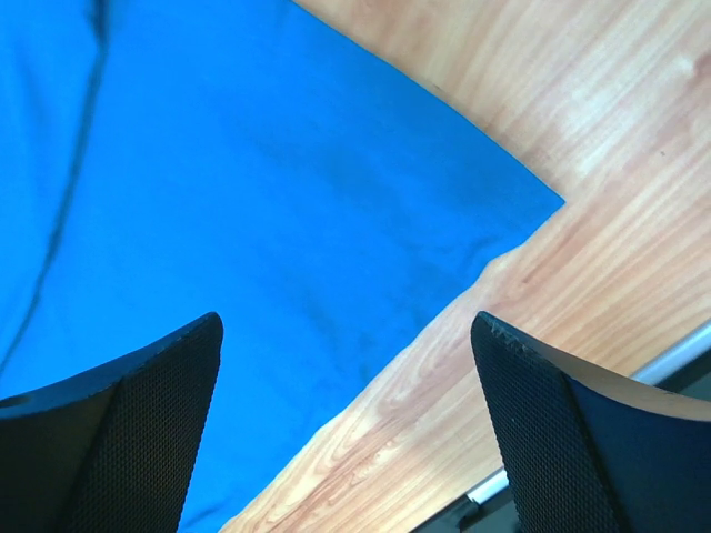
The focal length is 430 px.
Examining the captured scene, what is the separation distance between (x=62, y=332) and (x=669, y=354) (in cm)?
35.7

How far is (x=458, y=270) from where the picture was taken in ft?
0.682

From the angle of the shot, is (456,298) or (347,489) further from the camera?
(347,489)

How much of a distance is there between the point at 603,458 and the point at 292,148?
0.173 m

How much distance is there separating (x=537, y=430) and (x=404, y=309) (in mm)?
126

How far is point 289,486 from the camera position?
30.3cm

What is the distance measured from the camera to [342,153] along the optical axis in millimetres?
199

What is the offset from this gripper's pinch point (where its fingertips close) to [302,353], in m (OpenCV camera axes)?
(-0.027, 0.032, 0.102)

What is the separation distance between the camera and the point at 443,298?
21.6cm

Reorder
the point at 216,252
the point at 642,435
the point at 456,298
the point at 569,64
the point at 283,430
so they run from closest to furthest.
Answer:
1. the point at 642,435
2. the point at 569,64
3. the point at 456,298
4. the point at 216,252
5. the point at 283,430

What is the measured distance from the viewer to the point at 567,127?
17.4cm

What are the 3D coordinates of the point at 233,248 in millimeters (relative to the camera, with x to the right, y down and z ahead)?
(-63, -9, 233)

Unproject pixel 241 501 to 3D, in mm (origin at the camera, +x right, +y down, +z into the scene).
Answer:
(-81, 177, 318)

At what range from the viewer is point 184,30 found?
19.3 cm

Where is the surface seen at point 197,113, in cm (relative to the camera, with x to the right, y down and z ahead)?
(-7.4, -7.3, 20.8)

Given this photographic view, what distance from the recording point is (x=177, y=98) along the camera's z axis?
207mm

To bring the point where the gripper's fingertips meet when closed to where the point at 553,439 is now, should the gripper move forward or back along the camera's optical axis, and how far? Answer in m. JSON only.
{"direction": "back", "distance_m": 0.058}

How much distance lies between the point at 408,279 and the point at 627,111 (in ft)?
0.379

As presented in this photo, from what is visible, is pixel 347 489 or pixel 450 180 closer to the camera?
pixel 450 180

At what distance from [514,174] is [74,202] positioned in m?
0.237

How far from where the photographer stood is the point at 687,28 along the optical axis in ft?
0.502

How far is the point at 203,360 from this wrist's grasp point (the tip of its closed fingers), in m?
0.048

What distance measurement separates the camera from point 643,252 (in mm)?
186

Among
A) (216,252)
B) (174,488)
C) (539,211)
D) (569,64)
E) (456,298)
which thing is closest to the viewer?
(174,488)

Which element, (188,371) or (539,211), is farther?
(539,211)

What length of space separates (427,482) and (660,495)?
9.16 inches

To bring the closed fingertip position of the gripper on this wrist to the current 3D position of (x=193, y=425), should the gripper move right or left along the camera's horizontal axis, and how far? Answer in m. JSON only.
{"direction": "left", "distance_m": 0.043}
